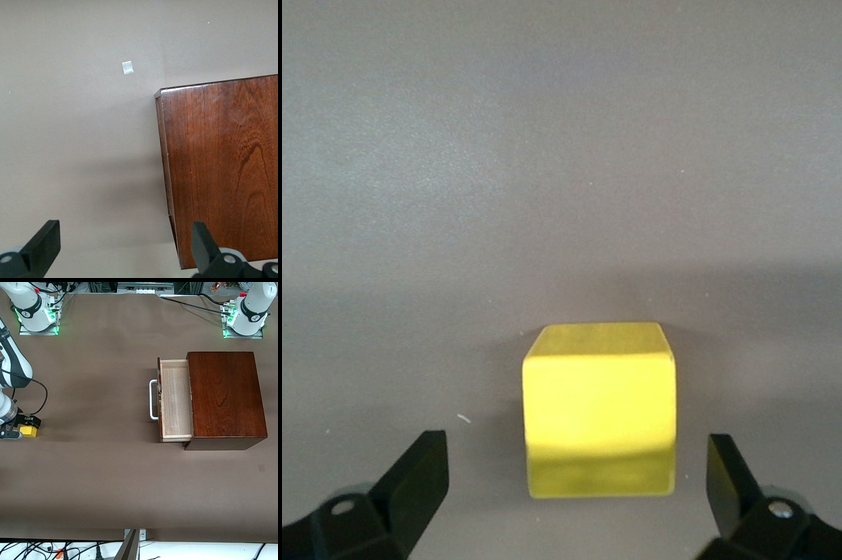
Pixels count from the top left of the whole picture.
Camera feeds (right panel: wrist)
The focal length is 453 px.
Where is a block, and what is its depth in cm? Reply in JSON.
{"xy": [600, 408], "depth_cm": 14.3}
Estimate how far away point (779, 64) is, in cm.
17.7
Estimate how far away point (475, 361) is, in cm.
19.5
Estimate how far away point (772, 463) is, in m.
0.200
